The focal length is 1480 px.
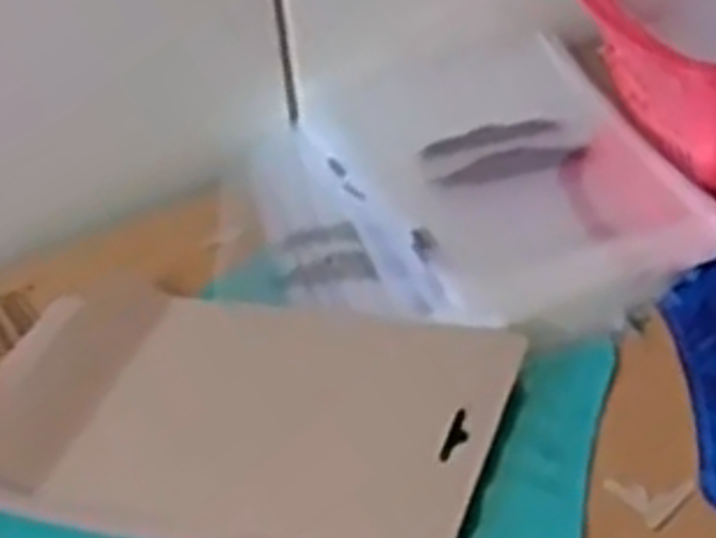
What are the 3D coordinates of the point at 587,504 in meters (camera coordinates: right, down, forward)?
(0.081, 0.083, 0.520)

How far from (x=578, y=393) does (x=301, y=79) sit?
0.24 metres

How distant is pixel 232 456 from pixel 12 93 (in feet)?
0.90

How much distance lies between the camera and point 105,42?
735 millimetres

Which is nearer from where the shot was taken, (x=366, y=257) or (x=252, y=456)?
(x=252, y=456)

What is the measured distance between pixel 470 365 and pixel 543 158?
0.16 m

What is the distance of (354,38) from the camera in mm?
869

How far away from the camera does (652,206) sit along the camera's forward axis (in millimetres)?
649

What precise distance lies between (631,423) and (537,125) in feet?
0.65

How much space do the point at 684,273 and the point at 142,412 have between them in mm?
227

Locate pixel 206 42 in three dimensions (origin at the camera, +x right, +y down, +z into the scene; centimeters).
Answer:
(-7.4, -11.1, 73.0)

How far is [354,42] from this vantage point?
0.87 metres

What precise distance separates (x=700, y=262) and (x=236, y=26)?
10.22 inches

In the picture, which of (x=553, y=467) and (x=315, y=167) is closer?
(x=553, y=467)

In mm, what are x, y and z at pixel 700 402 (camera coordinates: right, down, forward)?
(131, 52, 559)

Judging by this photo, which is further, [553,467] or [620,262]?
[620,262]

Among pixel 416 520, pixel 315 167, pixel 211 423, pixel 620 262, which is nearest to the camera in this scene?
pixel 416 520

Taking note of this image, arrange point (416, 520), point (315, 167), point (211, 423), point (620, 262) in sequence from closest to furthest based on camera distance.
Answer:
point (416, 520)
point (211, 423)
point (620, 262)
point (315, 167)

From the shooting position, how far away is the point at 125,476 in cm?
55.4

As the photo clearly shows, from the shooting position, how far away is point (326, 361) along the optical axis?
582 mm

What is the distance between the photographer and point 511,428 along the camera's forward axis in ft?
1.82

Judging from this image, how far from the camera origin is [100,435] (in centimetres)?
57.0

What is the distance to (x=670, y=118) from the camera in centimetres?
64.6
